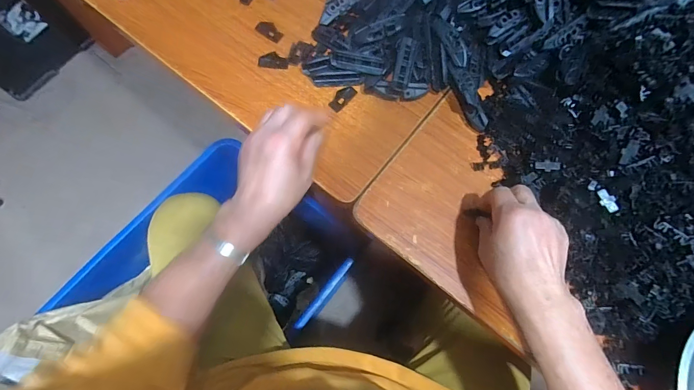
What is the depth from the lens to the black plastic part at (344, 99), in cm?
44.3
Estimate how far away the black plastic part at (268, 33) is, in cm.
48.0
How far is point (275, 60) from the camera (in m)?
0.457
